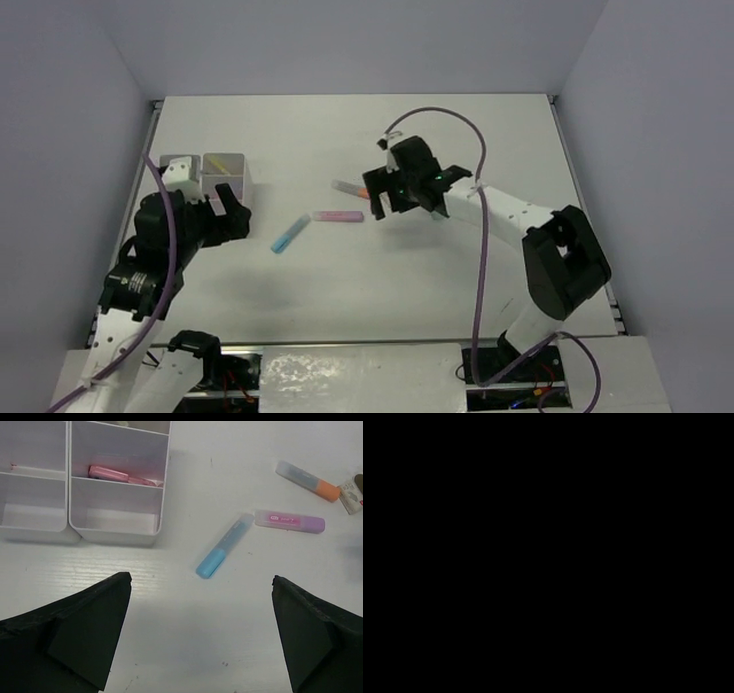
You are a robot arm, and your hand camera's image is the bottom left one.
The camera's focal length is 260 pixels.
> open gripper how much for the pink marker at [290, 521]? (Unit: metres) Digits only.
0.026
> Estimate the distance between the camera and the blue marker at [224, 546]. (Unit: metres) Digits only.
0.369
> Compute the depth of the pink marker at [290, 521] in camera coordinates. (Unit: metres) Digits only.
0.404
